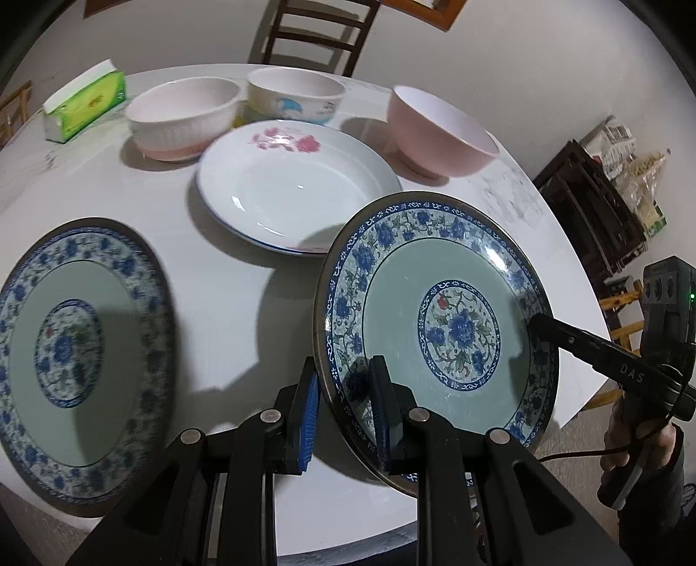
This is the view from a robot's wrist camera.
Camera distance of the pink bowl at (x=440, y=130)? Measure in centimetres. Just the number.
22
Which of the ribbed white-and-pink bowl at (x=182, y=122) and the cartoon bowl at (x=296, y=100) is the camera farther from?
cartoon bowl
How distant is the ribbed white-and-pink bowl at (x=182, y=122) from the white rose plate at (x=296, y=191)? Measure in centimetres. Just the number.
12
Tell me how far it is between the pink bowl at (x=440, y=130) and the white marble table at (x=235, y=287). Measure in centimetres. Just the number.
23
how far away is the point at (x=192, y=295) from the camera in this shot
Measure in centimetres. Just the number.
15
